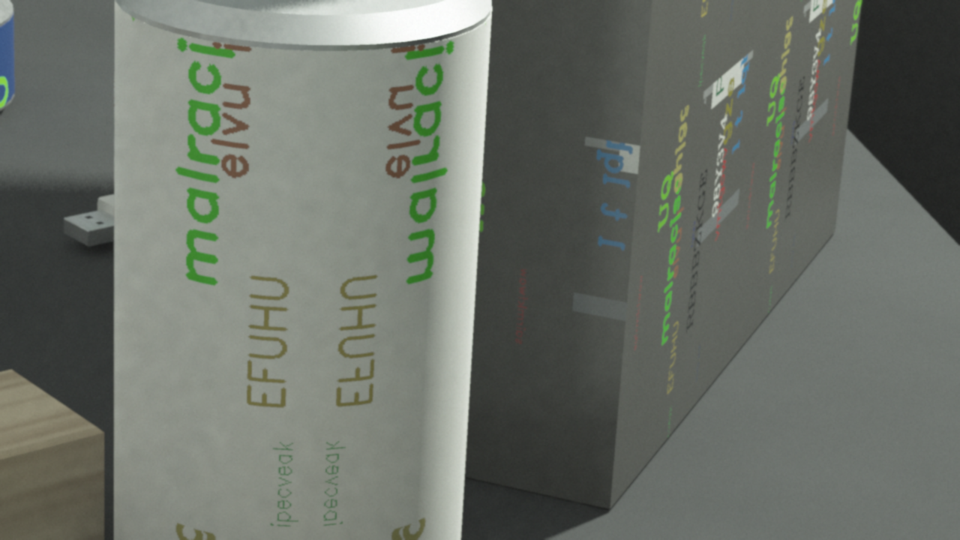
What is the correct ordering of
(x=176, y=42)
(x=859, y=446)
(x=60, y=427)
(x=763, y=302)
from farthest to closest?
(x=763, y=302), (x=859, y=446), (x=60, y=427), (x=176, y=42)

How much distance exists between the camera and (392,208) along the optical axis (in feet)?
1.334

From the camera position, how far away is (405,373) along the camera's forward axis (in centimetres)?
42.0

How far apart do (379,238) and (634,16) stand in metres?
0.087

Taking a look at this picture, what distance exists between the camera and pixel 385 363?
0.417 m

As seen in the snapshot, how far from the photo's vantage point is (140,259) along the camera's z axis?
0.418m

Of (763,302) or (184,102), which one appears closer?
(184,102)

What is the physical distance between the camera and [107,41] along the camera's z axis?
0.820m

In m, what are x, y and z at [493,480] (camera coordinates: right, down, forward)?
(0.003, 0.045, 0.511)

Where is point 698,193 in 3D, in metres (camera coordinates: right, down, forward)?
(0.048, -0.017, 0.524)

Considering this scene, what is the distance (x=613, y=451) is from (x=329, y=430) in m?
0.098

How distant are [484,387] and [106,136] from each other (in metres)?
0.254

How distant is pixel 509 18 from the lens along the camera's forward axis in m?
0.476

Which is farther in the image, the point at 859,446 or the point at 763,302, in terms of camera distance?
the point at 763,302

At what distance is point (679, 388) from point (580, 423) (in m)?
0.047

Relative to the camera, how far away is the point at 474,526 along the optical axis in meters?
0.493

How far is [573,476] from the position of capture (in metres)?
0.503

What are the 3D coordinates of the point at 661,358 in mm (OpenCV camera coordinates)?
(39, 19, 520)

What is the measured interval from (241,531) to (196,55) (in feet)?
0.282

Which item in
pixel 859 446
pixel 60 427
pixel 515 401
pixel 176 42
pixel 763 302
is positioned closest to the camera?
pixel 176 42

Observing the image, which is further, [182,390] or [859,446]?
[859,446]

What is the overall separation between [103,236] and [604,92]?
19.8 centimetres

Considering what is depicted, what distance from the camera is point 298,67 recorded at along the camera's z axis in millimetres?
393
